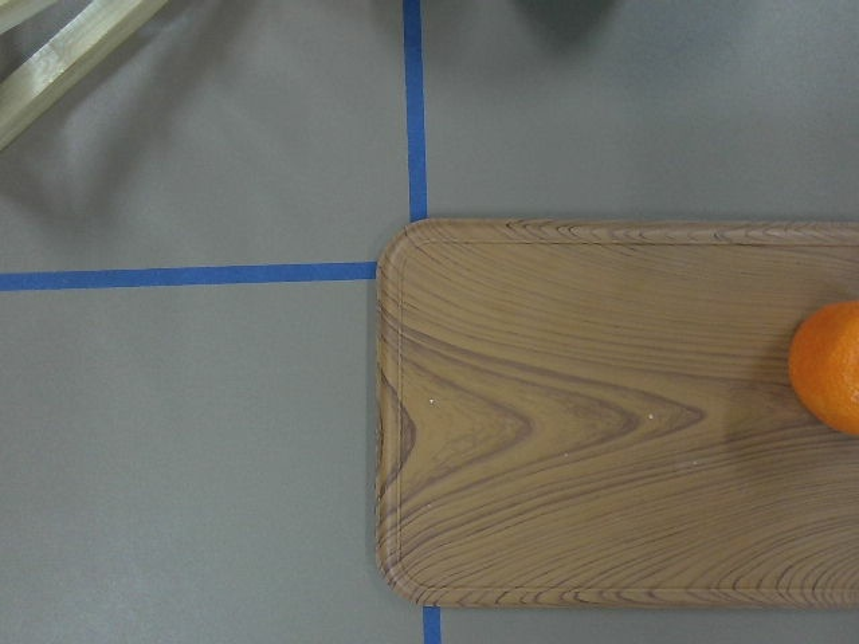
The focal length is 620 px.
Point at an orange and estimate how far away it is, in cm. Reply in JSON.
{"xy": [824, 348], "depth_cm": 31.0}
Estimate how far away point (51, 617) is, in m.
0.358
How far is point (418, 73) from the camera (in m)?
0.357
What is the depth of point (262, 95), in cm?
35.6
